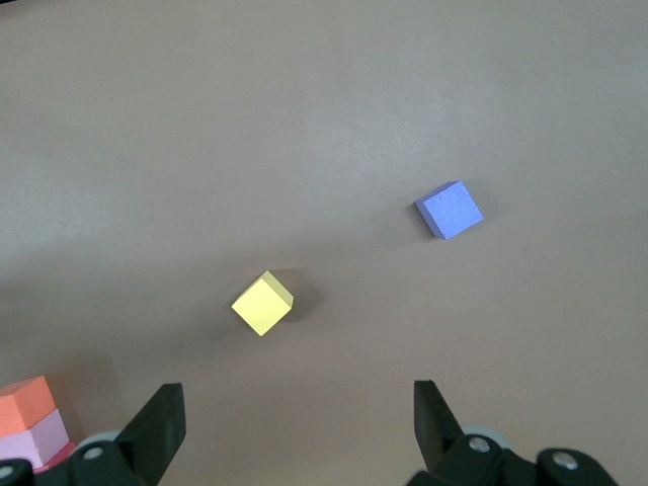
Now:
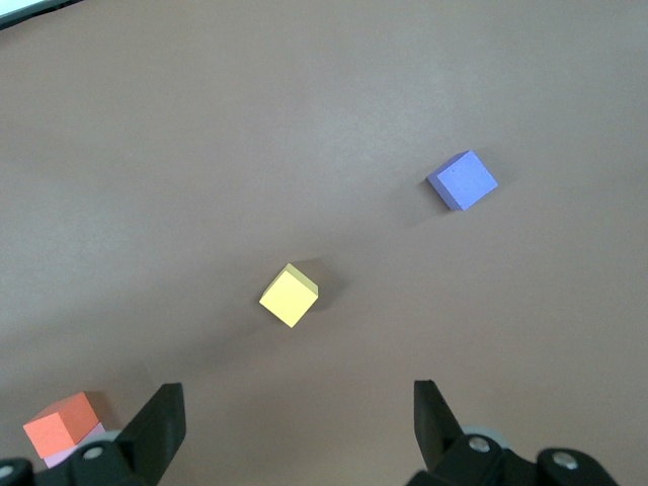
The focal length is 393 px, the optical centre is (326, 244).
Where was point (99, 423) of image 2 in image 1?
[56, 410]
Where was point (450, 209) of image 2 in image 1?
[434, 236]
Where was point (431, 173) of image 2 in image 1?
[419, 198]
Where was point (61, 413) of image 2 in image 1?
[16, 396]
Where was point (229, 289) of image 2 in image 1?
[204, 289]
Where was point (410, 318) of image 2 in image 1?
[382, 340]
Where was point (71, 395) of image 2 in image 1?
[30, 377]
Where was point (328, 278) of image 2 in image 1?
[304, 290]
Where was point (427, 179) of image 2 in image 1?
[415, 204]
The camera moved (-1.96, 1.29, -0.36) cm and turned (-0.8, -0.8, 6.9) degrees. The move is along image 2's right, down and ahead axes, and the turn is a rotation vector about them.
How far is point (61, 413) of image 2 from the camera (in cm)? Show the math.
Same point in image 1: (16, 396)
Lens distortion: small
Without the rotation = (16, 396) rotated by (0.8, 0.8, -6.9) degrees = (46, 423)
Parallax in x = 46 - 61 = -15 px
Pixels from centre = 46 - 326 = -280 px
Depth = (focal length · move right - pixels from centre · move ahead) / parallax = (393 · (-1.96) - (-280) · (-0.36)) / (-15) = (-770.28 - 100.8) / (-15) = -871.08 / (-15) = 58.1 cm
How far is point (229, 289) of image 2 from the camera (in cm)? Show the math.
Same point in image 1: (204, 289)
Lens distortion: small
Without the rotation = (204, 289) rotated by (0.8, 0.8, -6.9) degrees = (216, 297)
Parallax in x = 216 - 229 = -13 px
Pixels from centre = 216 - 326 = -110 px
Depth = (focal length · move right - pixels from centre · move ahead) / parallax = (393 · (-1.96) - (-110) · (-0.36)) / (-13) = (-770.28 - 39.6) / (-13) = -809.88 / (-13) = 62.3 cm
